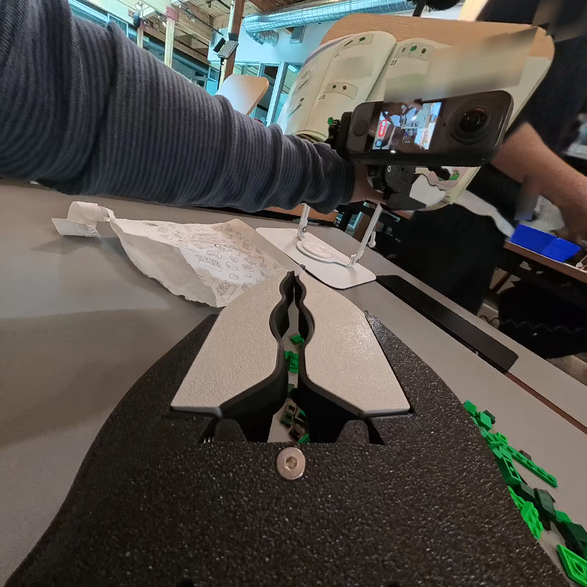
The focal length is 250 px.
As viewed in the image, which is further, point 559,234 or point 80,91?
point 559,234

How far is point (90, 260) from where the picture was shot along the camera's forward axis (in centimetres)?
25.1

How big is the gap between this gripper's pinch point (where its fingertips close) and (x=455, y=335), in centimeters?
37.8

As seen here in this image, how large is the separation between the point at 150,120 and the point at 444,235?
62.1 cm

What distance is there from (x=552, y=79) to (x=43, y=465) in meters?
0.78

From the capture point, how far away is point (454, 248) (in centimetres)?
57.7

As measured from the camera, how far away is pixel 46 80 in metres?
0.13

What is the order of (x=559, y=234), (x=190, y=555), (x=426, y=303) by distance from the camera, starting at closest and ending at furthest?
1. (x=190, y=555)
2. (x=426, y=303)
3. (x=559, y=234)

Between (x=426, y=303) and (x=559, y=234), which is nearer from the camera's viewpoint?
(x=426, y=303)

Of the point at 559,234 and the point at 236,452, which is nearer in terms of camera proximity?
the point at 236,452

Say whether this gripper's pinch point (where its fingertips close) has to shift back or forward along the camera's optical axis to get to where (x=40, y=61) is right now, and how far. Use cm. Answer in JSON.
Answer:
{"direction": "back", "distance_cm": 2.0}

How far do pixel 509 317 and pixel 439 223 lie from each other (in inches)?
46.67

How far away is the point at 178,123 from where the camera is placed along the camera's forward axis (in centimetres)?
16.9

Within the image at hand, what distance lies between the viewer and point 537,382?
0.36m

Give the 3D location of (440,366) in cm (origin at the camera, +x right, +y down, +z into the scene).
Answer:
(18.2, 9.1, 30.6)

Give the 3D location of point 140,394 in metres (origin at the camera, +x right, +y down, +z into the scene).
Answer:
(-0.041, 0.027, 0.066)

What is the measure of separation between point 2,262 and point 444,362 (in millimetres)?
472

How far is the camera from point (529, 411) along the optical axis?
0.29m

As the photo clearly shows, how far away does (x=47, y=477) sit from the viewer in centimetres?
11.5

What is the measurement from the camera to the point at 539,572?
0.131ft

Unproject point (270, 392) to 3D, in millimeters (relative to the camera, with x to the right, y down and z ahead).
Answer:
(-6, 28, 69)

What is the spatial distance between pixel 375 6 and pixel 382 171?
454.9 cm

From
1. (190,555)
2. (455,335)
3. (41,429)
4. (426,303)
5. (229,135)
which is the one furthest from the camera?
(426,303)

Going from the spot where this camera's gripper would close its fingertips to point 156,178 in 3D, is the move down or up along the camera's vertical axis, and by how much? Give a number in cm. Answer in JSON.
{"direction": "up", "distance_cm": 7.5}

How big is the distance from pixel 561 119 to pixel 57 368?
2.461 ft

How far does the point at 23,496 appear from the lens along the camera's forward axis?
4.22 inches

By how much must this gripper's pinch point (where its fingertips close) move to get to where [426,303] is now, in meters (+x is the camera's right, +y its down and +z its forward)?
(0.254, 0.029, 0.330)
